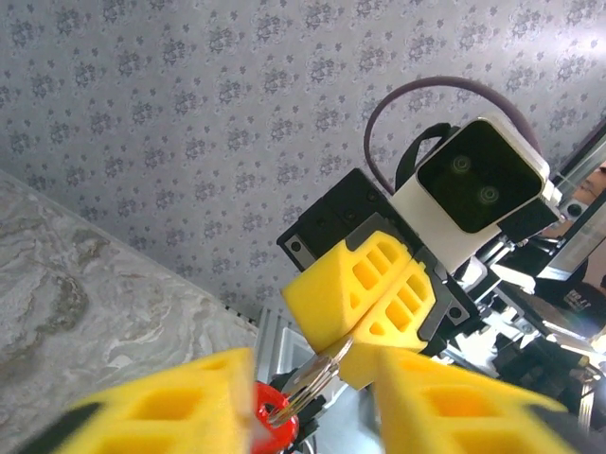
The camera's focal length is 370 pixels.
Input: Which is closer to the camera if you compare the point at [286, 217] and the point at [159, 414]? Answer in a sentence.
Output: Out of the point at [286, 217] and the point at [159, 414], closest to the camera is the point at [159, 414].
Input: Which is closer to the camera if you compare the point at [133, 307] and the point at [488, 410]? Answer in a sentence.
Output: Out of the point at [133, 307] and the point at [488, 410], closest to the camera is the point at [488, 410].
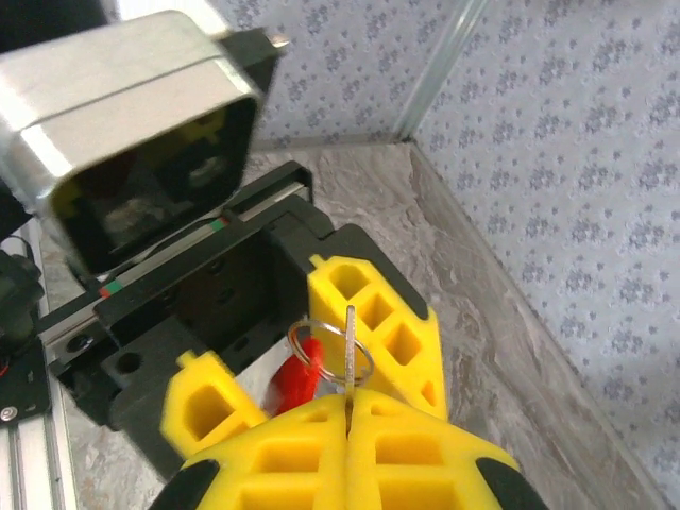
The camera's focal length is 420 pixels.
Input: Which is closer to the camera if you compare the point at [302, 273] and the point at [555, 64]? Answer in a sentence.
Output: Out of the point at [302, 273] and the point at [555, 64], closest to the camera is the point at [302, 273].
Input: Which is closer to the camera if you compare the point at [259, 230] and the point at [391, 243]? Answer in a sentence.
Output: Out of the point at [259, 230] and the point at [391, 243], closest to the camera is the point at [259, 230].
